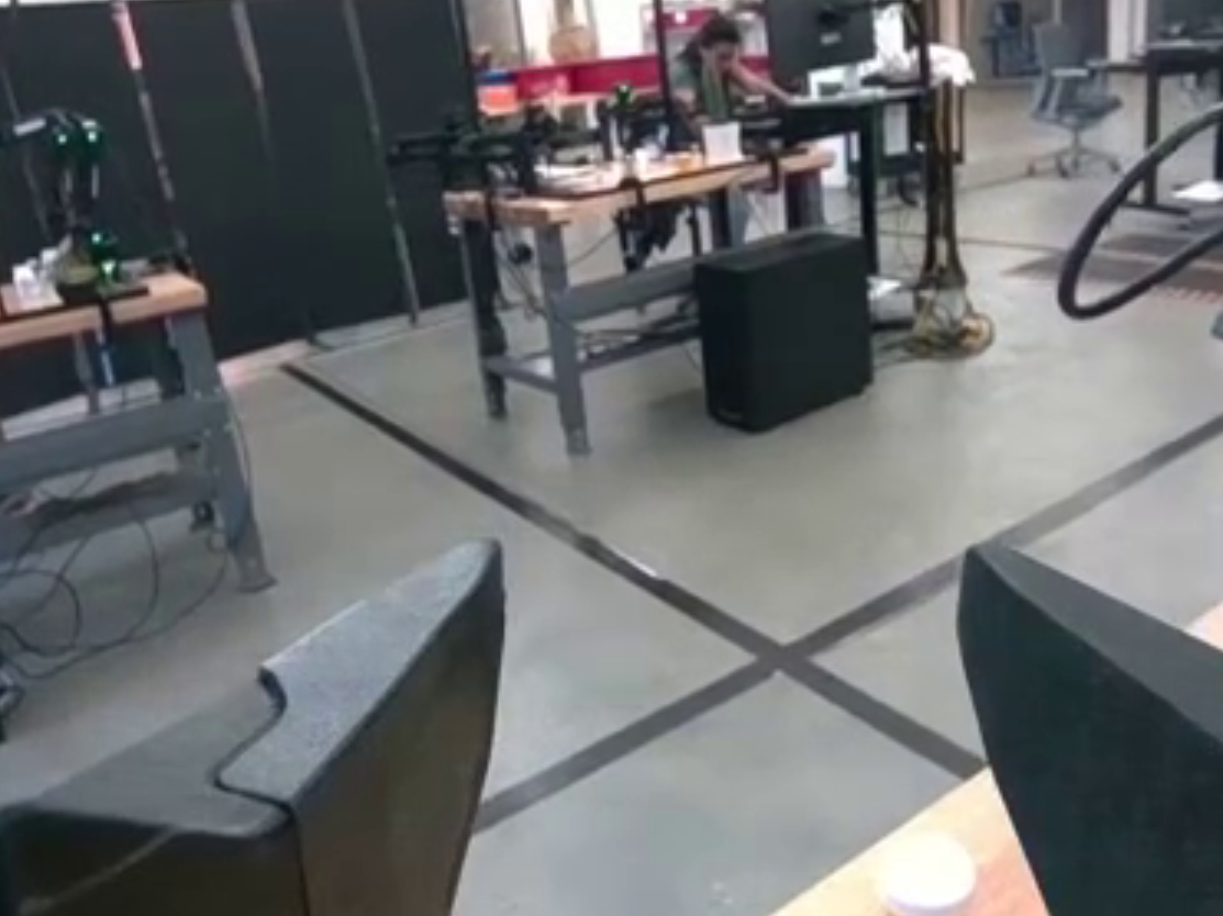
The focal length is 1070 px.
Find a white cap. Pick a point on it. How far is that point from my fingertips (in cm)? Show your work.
Where the fingertips would meet: pixel (755, 597), depth ≈ 11.0 cm
White cap: pixel (931, 874), depth ≈ 29.5 cm
Ahead = object depth - fingertip depth = 29.5 - 11.0 = 18.5 cm
Right of the fingertips ≈ 6.6 cm
Down from the fingertips ≈ 11.0 cm
Distance = √(ahead² + right² + down²) = √(18.5² + 6.6² + 11.0²) = 22.5 cm
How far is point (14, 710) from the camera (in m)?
2.458
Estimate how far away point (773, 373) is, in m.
3.606
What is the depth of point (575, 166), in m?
3.733
